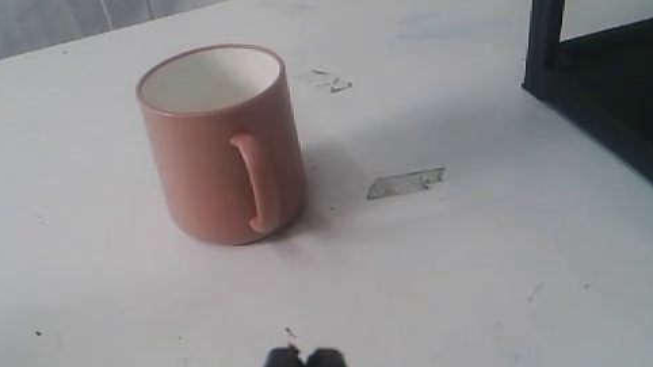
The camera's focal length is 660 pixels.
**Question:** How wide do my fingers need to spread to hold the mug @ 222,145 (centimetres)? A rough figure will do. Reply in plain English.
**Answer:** Side to side, the width of the mug @ 222,145 is about 8 cm.

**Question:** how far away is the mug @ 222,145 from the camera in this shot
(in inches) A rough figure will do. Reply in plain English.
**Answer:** Relative to the camera, the mug @ 222,145 sits at a depth of 13 in.

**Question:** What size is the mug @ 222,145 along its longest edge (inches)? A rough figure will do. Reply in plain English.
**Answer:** Tip to tip, the mug @ 222,145 measures about 5 in.

